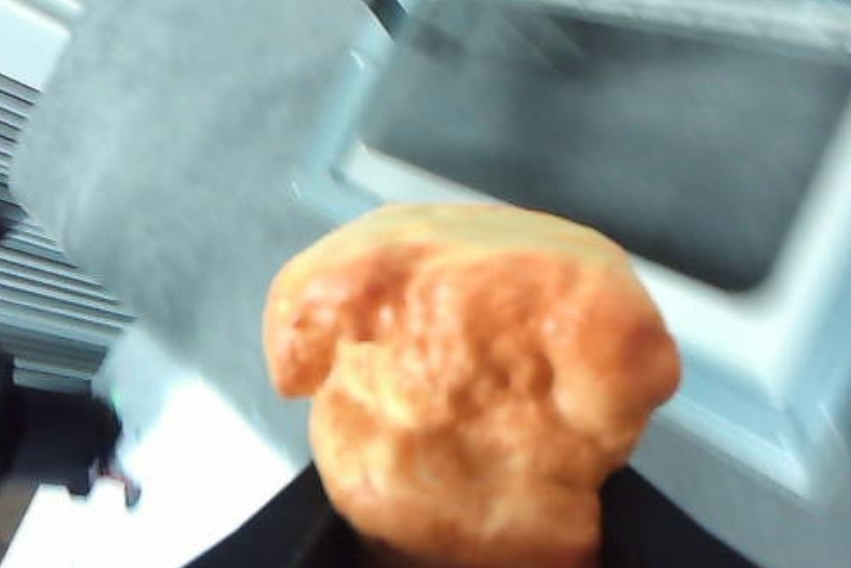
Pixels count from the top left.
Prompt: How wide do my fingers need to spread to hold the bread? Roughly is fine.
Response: To fit around the bread, the fingers should spread 45 mm.

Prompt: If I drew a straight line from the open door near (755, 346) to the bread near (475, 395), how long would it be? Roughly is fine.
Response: The open door and the bread are 223 mm apart.

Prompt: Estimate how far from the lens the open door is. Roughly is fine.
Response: The range from the camera to the open door is 278 mm.

